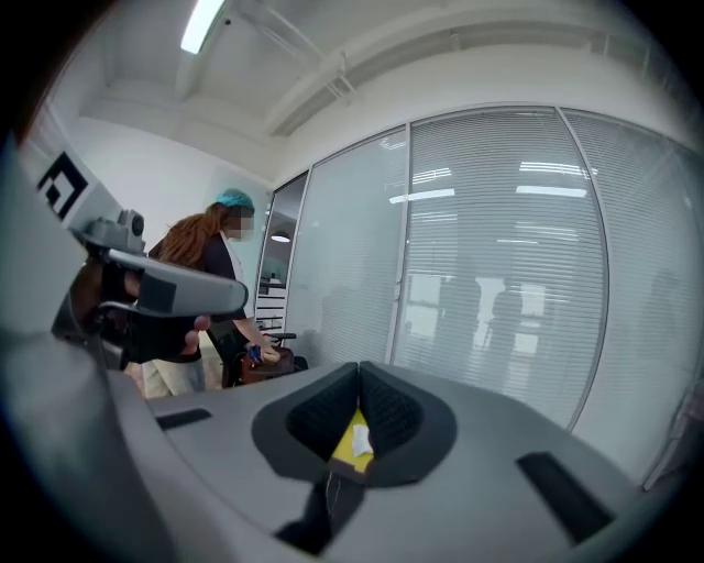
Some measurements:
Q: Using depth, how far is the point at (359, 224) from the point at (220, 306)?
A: 106.4 centimeters
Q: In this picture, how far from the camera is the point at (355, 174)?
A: 115.3 centimeters
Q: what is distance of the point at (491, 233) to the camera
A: 62.4 centimeters
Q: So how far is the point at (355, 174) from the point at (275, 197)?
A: 145.9 centimeters
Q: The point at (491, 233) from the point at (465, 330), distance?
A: 46.1 centimeters
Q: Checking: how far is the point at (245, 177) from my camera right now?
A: 171.3 centimeters
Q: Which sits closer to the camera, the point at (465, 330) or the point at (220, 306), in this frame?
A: The point at (220, 306)
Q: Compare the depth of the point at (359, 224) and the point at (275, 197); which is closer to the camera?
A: The point at (359, 224)
